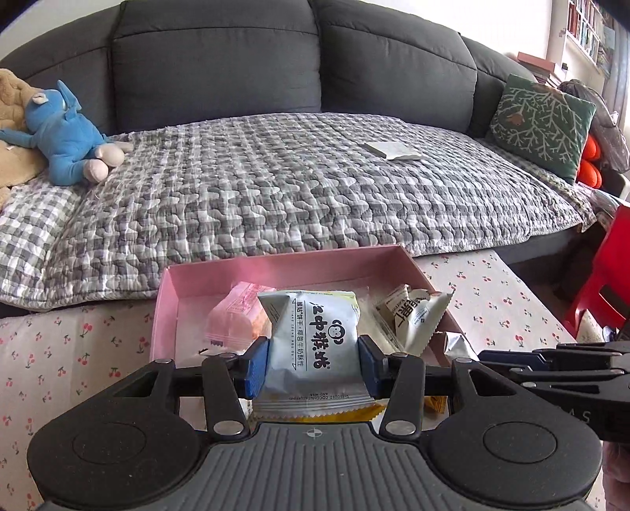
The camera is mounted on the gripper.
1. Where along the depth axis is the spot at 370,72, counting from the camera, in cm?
68.7 cm
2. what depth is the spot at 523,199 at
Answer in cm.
47.9 cm
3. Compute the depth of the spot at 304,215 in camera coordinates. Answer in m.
0.334 m
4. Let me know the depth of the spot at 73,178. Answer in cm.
37.9 cm
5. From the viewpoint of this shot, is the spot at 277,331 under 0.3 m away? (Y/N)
Y
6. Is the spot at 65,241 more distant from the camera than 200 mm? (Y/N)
Y
